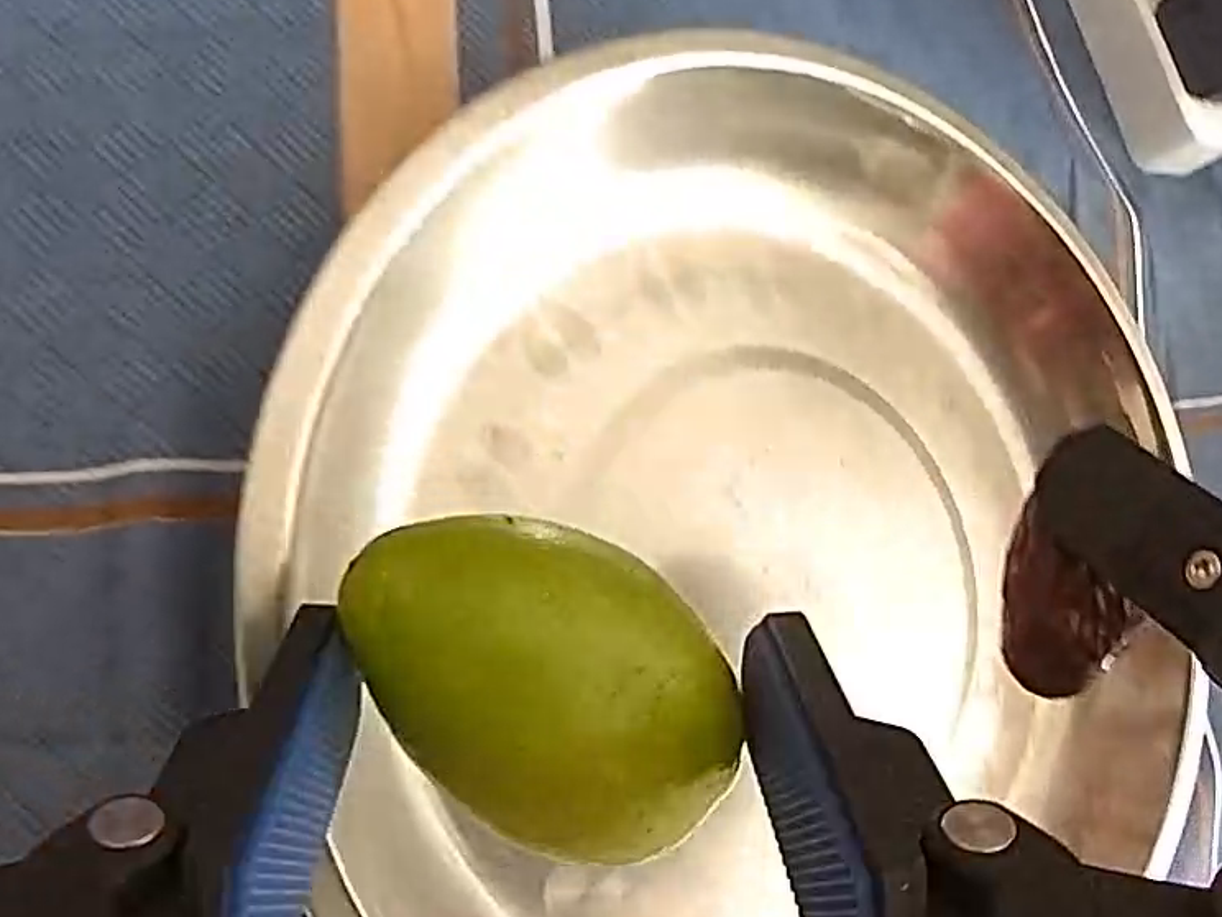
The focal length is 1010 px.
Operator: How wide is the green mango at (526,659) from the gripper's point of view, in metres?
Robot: 0.034 m
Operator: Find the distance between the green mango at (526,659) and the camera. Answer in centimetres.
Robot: 9.9 cm
